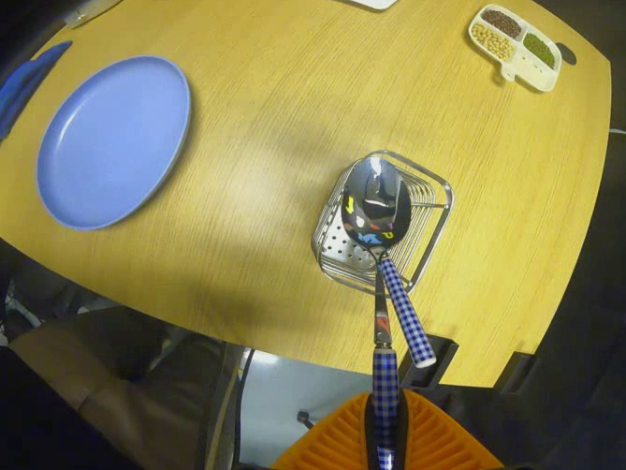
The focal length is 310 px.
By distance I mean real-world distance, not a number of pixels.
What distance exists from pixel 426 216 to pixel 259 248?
0.17 metres

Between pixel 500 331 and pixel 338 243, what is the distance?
0.25m

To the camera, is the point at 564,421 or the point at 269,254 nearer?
the point at 269,254

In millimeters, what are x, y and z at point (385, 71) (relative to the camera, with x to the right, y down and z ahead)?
(64, -207, 284)

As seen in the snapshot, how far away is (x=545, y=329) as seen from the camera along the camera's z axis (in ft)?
1.05

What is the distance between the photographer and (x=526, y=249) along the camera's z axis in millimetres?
306

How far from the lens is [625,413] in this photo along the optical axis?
234 mm

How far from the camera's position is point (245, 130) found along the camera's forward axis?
280 mm

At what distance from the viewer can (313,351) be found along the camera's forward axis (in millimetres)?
302

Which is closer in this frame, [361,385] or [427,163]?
[427,163]

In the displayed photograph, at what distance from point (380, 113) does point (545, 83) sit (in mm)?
251

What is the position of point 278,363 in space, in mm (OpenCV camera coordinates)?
(-149, 526, 1030)

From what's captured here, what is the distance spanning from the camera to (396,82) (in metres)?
0.29

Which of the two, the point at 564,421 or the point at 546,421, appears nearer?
the point at 564,421

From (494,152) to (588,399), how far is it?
588 millimetres

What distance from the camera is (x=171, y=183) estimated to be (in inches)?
10.94

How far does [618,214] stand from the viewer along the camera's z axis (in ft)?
1.27

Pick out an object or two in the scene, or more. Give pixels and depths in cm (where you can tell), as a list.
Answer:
- wooden table (269,95): 27.8 cm
- spoon (375,205)
- wire cutlery holder (429,207)
- blue plate (112,141)
